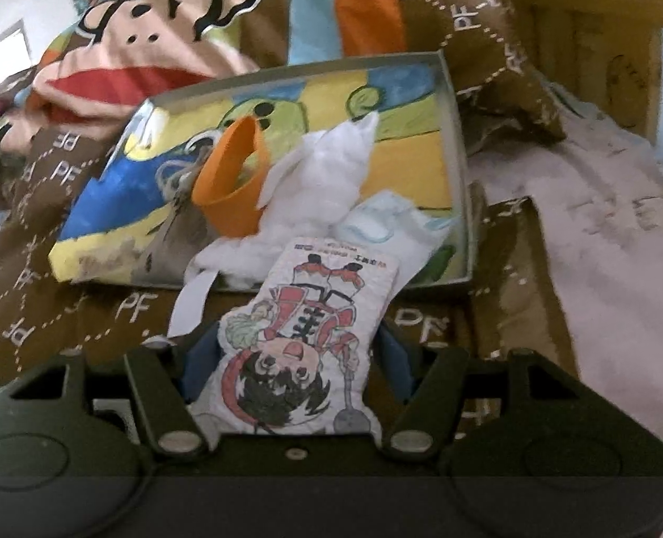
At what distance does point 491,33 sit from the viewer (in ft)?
1.049

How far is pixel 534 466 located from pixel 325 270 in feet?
0.346

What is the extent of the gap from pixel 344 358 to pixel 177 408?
6.3 cm

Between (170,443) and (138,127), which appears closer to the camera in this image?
(170,443)

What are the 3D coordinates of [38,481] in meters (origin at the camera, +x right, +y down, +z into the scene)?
(-0.041, 0.032, 0.041)

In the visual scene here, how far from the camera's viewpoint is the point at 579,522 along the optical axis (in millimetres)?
39

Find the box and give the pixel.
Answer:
(457, 138)

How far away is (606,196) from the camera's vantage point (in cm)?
23.5

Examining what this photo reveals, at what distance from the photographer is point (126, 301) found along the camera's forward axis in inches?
11.44

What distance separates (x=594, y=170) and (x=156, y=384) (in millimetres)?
345

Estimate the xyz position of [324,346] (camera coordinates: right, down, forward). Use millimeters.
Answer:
(-2, 24, 124)

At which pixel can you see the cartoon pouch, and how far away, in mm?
(302, 338), 126 mm

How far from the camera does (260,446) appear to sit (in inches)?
2.35

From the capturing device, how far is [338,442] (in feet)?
0.202

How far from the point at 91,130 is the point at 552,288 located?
57.6cm

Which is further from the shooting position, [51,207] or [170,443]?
[51,207]

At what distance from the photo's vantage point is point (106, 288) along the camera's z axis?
31.8 centimetres

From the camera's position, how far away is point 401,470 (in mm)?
56

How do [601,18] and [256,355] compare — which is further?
[601,18]
